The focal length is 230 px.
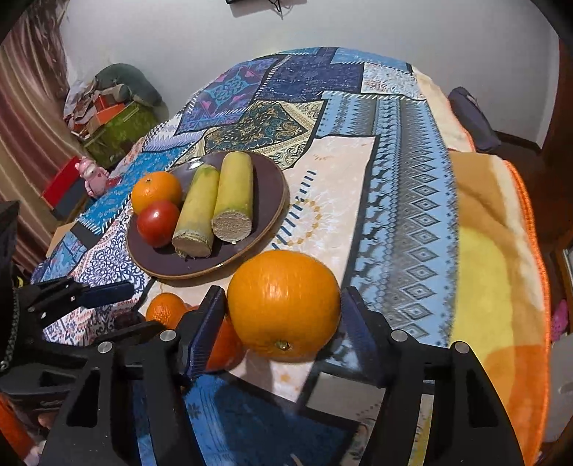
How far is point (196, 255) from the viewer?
0.643ft

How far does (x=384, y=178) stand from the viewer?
19.6 cm

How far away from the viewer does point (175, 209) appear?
202 millimetres

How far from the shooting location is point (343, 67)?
0.392 metres

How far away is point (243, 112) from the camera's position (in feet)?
1.306

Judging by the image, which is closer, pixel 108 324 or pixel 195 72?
pixel 108 324

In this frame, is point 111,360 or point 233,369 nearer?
point 111,360

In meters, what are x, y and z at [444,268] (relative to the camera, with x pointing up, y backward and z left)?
(-0.026, -0.136, -0.115)

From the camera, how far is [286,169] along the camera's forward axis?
10.54 inches

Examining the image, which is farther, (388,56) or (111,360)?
(388,56)

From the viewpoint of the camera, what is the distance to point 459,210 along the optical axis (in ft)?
0.483

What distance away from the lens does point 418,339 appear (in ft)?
0.392

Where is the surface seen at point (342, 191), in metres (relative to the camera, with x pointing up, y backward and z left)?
(0.040, -0.211, -0.054)

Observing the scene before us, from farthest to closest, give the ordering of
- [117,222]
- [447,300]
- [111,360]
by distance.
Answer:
[117,222] > [447,300] > [111,360]

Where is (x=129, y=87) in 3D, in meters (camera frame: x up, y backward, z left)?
(1.005, -1.033, 1.066)

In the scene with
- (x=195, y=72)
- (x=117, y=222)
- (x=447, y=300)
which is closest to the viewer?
(x=447, y=300)

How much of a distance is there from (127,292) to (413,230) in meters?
0.248

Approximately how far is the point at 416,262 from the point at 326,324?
0.290 ft

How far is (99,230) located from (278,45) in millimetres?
1299

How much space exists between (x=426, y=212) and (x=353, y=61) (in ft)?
1.482

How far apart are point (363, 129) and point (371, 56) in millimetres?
350

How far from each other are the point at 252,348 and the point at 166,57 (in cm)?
169.6

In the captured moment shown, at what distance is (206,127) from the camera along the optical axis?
42.2cm
